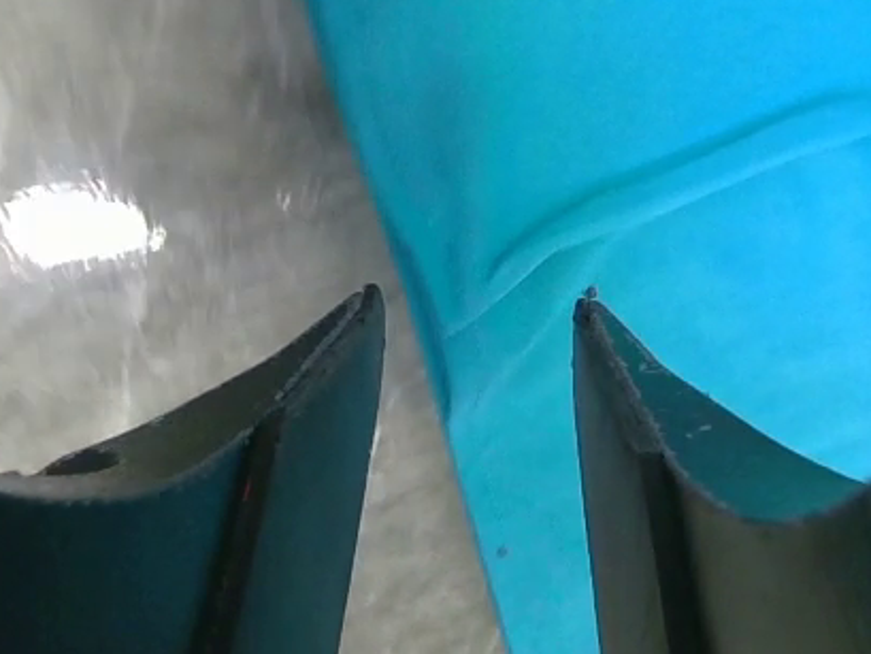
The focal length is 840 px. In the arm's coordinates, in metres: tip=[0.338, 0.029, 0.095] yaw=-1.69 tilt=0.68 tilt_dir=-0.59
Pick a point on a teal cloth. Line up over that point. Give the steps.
Teal cloth: at (827, 88)
Spot straight below the gripper: (387, 205)
Error right in the image: about 0.139 m
Error up in the image: about 0.026 m
Image right, in the arm's axes = (cos(yaw), sin(yaw)) = (cos(-1.69), sin(-1.69)) = (-0.119, -0.993)
Image up, in the arm's axes = (-sin(yaw), cos(yaw)) = (0.993, -0.119)
Move = error right * image right + error up * image up = 0.139 * (-0.119, -0.993) + 0.026 * (0.993, -0.119) = (0.009, -0.141) m
Goal = tip + move = (0.338, 0.029) + (0.009, -0.141) = (0.347, -0.112) m
Length of the move = sqrt(0.009^2 + (-0.141)^2) = 0.141 m
Lined up to begin with (within 0.02 m)? 0.141 >= 0.02, so no
